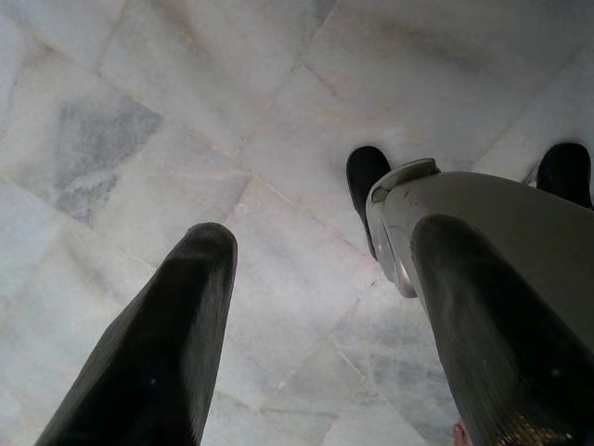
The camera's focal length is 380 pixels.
- the tiled floor at (x=185, y=111) camera range: 605 mm
- farther item, pixel (x=258, y=37) vs pixel (x=333, y=394): pixel (x=333, y=394)
- sensor-to-pixel (x=28, y=74) distance: 618 mm
